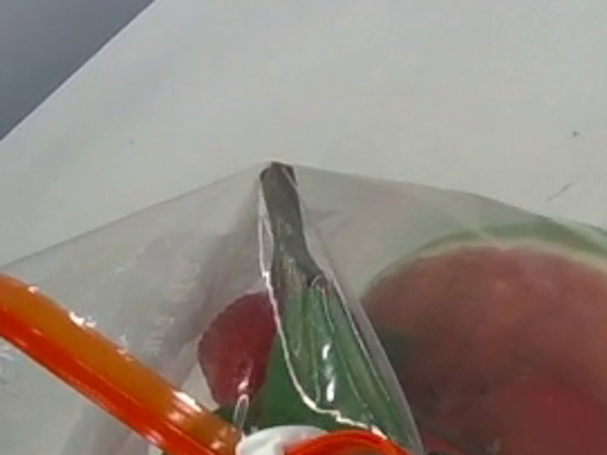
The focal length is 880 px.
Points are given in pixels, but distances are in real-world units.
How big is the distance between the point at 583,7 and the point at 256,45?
20.0cm

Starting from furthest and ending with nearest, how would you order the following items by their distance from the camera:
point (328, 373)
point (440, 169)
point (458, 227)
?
1. point (440, 169)
2. point (458, 227)
3. point (328, 373)

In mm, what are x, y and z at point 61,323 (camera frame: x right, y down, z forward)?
(-44, 18, 167)

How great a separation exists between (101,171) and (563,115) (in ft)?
0.941

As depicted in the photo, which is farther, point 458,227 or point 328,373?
point 458,227

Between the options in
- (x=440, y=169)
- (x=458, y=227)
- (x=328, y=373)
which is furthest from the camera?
(x=440, y=169)

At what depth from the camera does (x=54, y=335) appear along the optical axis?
16.4cm

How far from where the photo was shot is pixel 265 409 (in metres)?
0.160

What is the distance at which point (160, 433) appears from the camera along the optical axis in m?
0.153

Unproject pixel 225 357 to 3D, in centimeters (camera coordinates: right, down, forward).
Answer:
(-1.5, 2.6, 17.5)

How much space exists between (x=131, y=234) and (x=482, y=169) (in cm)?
19.6

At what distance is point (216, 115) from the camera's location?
0.543 metres

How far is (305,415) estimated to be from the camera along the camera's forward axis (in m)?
0.154

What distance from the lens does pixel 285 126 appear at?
51.0 cm

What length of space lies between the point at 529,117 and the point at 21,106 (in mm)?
399

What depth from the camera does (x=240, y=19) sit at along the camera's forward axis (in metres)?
0.577

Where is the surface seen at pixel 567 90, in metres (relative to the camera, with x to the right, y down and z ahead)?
(0.129, -0.067, 0.428)

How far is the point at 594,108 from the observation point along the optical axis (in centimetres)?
41.5

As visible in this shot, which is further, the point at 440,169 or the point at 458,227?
the point at 440,169

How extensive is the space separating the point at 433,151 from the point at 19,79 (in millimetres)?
349

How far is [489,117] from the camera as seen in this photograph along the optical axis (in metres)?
0.443
